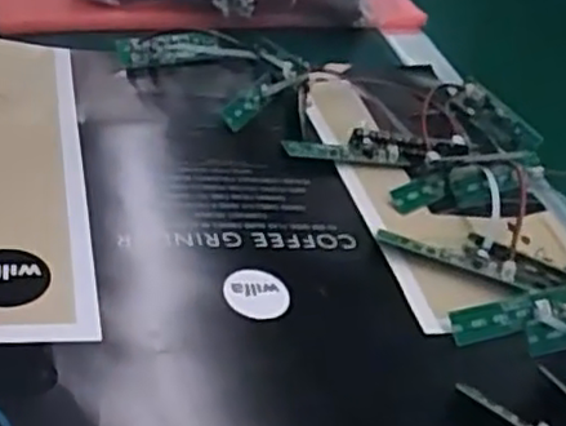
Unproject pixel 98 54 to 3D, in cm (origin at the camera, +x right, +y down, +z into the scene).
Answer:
(-13.7, -11.8, 60.0)

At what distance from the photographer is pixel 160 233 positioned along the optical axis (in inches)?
17.69

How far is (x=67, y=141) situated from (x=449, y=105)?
28.5 centimetres

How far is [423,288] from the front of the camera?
1.503ft

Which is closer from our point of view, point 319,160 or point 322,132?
point 319,160

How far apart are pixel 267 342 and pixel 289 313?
0.079 ft

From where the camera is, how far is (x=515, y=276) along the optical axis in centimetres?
47.6

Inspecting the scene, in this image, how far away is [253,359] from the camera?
39.6cm

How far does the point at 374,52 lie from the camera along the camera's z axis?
0.724m

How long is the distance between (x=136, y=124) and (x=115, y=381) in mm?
227

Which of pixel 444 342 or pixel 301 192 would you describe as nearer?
pixel 444 342

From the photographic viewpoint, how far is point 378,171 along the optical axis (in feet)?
1.788

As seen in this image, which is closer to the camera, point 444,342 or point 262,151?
point 444,342

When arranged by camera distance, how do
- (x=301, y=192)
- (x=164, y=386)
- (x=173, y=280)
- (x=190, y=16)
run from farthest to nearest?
1. (x=190, y=16)
2. (x=301, y=192)
3. (x=173, y=280)
4. (x=164, y=386)

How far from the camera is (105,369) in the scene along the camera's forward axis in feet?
1.199

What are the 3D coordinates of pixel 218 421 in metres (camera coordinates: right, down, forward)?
(-0.028, 0.090, 0.359)

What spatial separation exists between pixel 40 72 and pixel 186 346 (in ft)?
0.864

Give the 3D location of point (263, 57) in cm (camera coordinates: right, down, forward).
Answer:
(-1.5, -11.5, 61.0)

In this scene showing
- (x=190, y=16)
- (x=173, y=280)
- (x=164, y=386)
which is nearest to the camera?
(x=164, y=386)

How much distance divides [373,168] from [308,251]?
103mm

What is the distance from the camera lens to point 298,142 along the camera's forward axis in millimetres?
549

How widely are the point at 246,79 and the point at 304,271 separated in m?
0.216

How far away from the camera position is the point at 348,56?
0.713 meters
